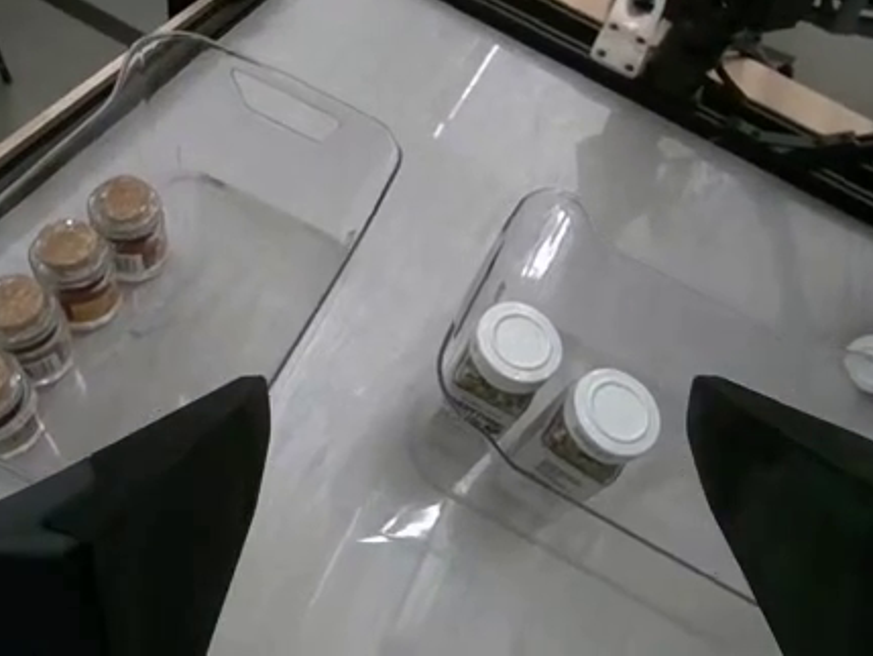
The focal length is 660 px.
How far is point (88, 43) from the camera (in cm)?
173.7
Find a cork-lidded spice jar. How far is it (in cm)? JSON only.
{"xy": [70, 255], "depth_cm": 34.5}
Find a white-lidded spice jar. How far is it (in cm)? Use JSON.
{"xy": [509, 361], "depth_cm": 31.8}
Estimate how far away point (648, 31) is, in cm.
67.7
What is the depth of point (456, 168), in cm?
54.0
